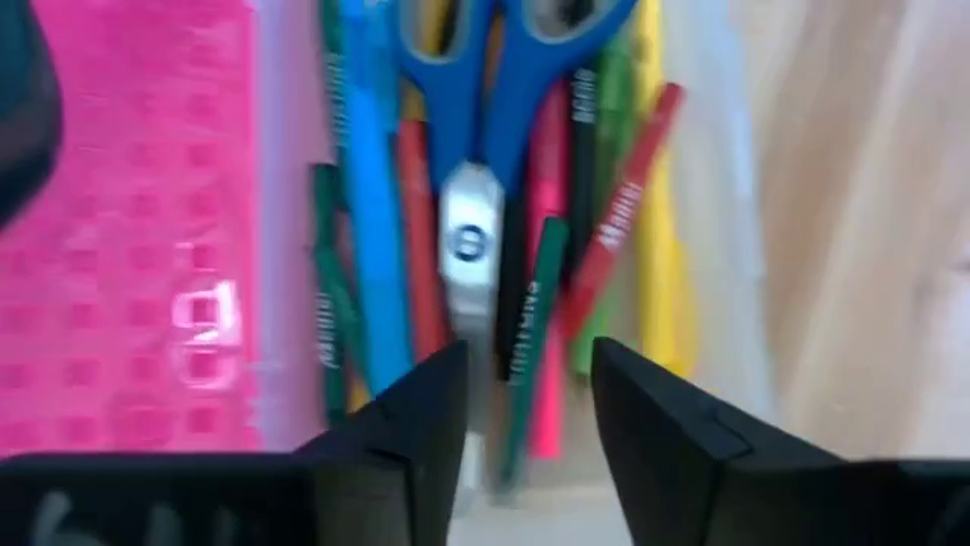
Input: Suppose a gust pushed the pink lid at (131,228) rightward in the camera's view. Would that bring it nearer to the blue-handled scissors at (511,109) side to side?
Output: yes
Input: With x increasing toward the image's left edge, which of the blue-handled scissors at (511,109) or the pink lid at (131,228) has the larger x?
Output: the pink lid
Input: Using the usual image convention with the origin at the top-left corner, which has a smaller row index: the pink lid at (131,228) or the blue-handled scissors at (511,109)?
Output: the blue-handled scissors
